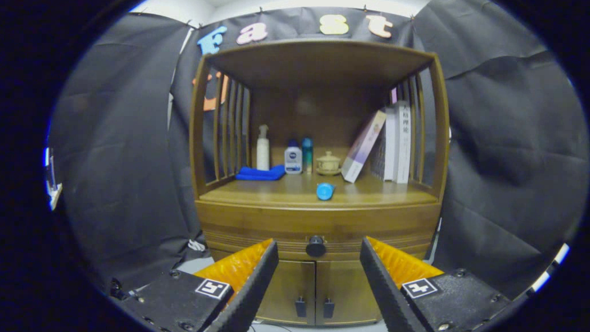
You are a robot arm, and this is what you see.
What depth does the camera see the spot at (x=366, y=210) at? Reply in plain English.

About 315 mm from the camera.

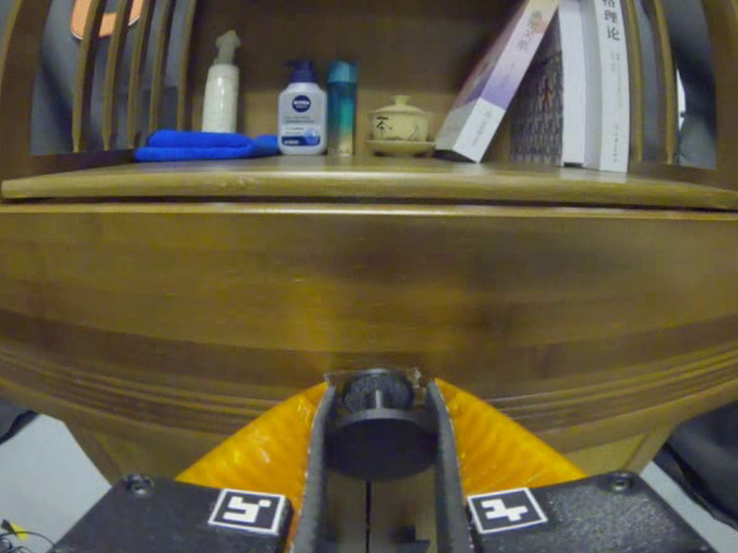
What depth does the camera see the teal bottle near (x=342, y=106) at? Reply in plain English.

About 468 mm from the camera.

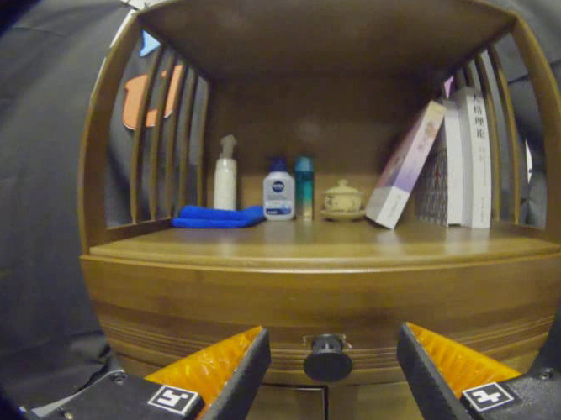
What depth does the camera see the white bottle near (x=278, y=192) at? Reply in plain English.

About 519 mm from the camera.

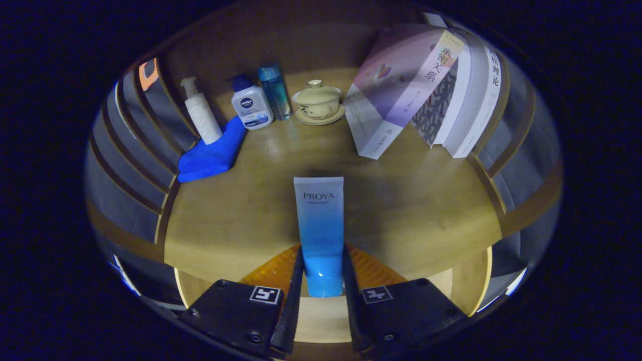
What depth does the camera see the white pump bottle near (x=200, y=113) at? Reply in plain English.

About 203 mm from the camera.

